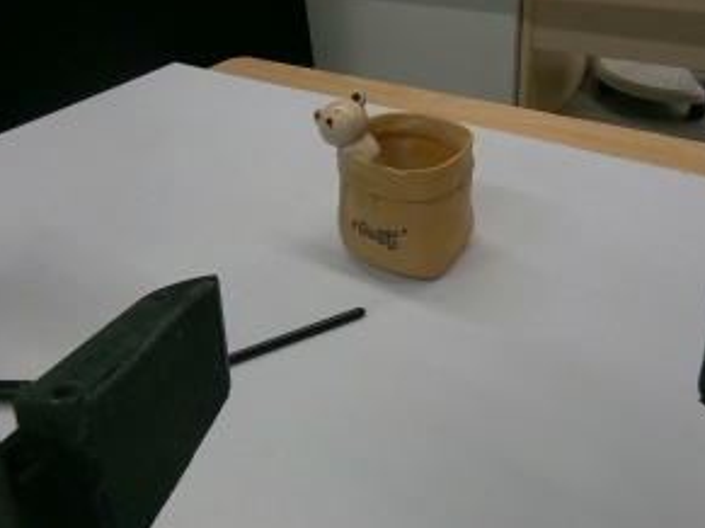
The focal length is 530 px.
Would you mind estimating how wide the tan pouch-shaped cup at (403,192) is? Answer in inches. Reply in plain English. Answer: A grasp on the tan pouch-shaped cup at (403,192) requires a jaw opening of about 2.9 in.
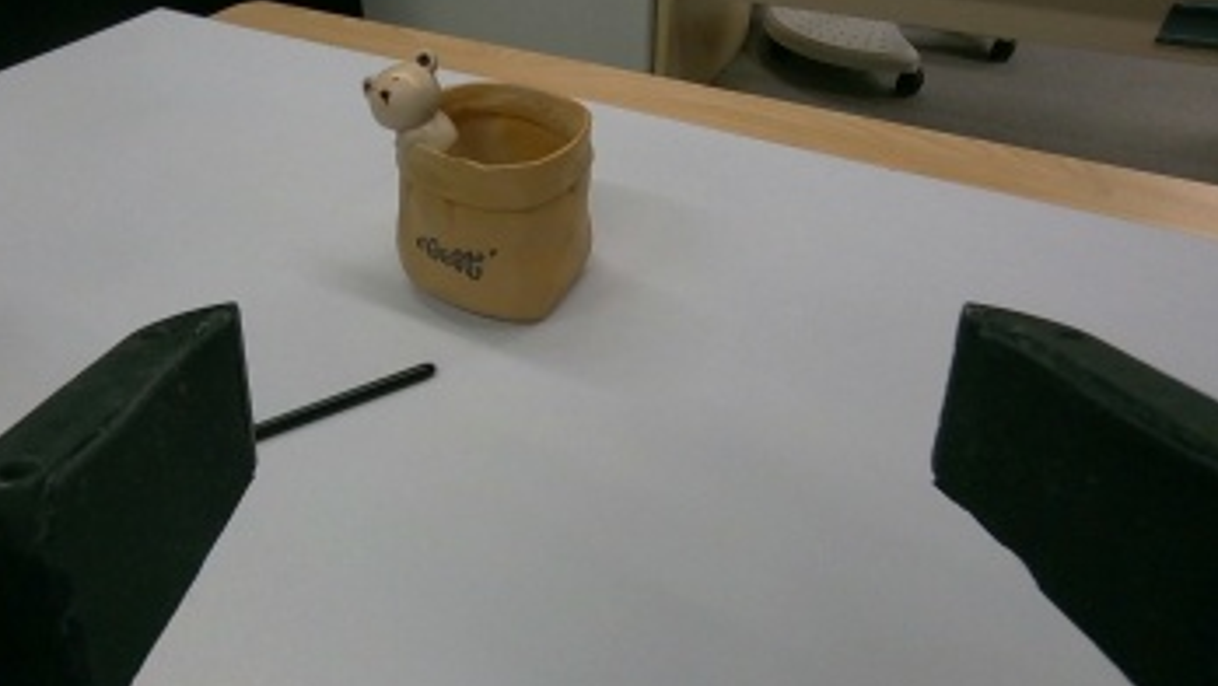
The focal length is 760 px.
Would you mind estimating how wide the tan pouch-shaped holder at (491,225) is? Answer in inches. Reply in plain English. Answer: A grasp on the tan pouch-shaped holder at (491,225) requires a jaw opening of about 2.9 in.
